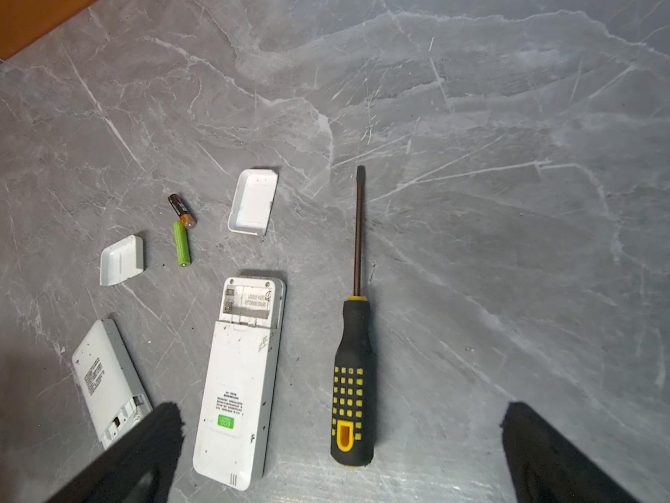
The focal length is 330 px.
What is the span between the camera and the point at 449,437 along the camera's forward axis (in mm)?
204

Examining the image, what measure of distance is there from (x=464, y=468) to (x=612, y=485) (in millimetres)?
154

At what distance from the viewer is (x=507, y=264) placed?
0.678ft

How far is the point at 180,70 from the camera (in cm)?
38.8

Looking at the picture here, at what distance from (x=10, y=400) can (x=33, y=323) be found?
0.267ft

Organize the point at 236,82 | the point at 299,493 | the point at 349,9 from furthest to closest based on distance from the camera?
1. the point at 236,82
2. the point at 349,9
3. the point at 299,493

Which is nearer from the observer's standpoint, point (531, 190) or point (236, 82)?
point (531, 190)

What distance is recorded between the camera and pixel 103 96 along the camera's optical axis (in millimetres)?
451

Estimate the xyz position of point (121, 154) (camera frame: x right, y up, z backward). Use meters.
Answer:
(-0.263, 0.113, -0.405)

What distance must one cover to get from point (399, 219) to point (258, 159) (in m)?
0.150

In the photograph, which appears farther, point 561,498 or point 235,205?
point 235,205

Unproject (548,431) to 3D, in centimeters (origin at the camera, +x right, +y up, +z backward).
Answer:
(5.0, -3.9, -7.9)

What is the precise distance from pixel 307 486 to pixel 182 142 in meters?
0.327

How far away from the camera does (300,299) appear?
10.39 inches

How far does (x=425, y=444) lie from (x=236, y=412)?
134 millimetres

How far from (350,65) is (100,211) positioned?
1.102 feet

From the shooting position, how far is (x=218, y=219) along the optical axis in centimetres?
31.6

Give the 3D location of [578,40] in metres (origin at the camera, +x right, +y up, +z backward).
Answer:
(0.163, 0.132, -0.210)

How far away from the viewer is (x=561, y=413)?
0.183 m

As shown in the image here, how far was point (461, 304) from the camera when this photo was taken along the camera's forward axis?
21.4 cm

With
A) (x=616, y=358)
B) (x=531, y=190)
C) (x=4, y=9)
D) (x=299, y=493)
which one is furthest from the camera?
(x=4, y=9)

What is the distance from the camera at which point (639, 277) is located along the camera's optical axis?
17.8cm

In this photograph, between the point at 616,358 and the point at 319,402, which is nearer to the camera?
the point at 616,358
